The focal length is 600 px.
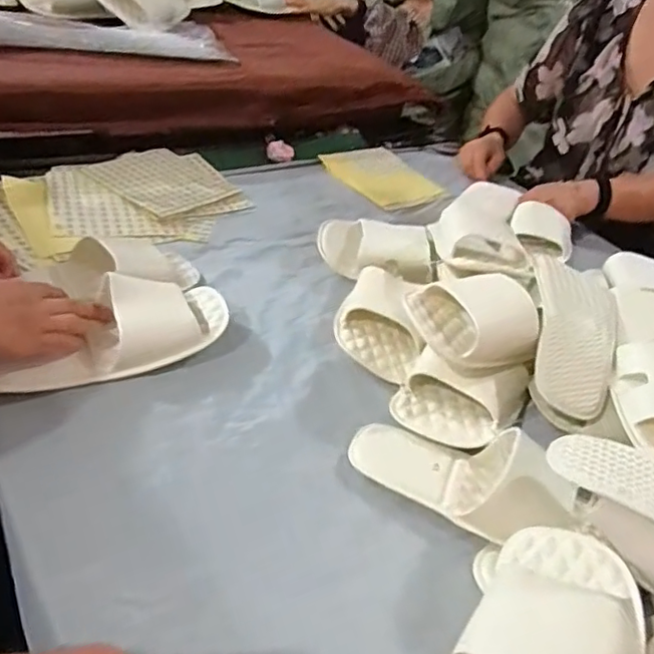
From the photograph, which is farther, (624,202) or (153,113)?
(624,202)

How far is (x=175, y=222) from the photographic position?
2.653 ft

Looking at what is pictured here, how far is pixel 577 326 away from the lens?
644mm

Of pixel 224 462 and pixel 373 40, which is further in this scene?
pixel 373 40

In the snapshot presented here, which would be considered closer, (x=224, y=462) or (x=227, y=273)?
(x=224, y=462)

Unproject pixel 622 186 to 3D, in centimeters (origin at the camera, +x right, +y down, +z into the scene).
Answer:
(51.8, -24.7, 105.5)

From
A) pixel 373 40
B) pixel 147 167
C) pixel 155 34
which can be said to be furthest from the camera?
pixel 373 40

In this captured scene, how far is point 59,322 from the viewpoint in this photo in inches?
21.75

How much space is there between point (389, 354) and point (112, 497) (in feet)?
1.061

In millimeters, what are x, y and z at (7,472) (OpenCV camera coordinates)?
(-253, 116, 476)

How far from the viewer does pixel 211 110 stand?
3.269ft

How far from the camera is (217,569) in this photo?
44.6 cm

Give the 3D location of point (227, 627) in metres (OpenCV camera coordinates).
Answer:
(-0.069, 0.208, 0.417)

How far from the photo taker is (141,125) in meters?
0.939

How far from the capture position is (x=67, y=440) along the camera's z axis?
51.1 centimetres

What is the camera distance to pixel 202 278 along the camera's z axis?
28.21 inches

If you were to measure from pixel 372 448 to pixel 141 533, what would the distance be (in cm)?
21.1

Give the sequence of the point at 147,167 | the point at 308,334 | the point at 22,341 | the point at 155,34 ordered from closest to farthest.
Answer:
the point at 22,341, the point at 308,334, the point at 147,167, the point at 155,34

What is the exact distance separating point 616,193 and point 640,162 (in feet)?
0.470

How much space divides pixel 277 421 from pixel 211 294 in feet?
0.565

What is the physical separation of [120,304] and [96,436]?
0.450ft

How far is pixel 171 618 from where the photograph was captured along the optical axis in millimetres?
415

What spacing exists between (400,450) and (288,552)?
0.145 metres
